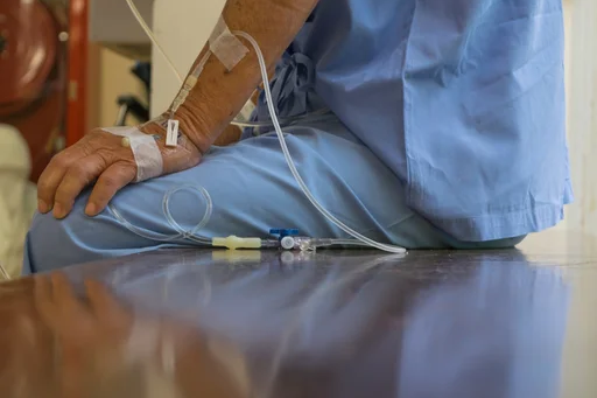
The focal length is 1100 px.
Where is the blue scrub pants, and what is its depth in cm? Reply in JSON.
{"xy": [247, 200], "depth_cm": 124.1}
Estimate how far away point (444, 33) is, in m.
1.24
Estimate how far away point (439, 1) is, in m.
1.25
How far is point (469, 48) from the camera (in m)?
1.26
